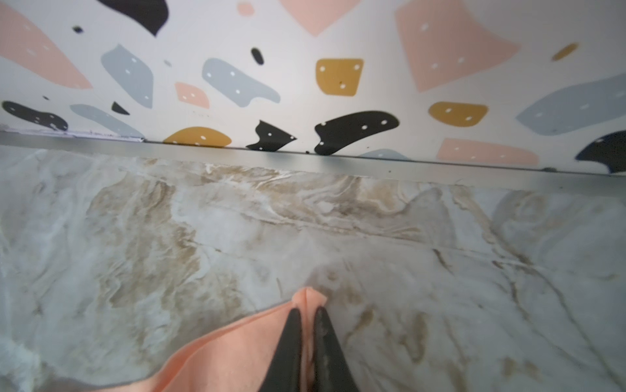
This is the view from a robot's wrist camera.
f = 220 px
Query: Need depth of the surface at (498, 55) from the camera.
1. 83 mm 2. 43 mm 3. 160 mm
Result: 1.
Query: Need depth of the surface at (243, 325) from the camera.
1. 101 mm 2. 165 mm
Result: 1.
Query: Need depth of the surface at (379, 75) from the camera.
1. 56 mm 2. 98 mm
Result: 2.
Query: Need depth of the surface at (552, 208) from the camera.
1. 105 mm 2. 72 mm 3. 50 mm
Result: 1.
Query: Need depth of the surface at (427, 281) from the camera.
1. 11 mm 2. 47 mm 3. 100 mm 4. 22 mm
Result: 3.
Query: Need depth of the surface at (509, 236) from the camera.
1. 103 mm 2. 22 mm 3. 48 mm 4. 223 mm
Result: 1.
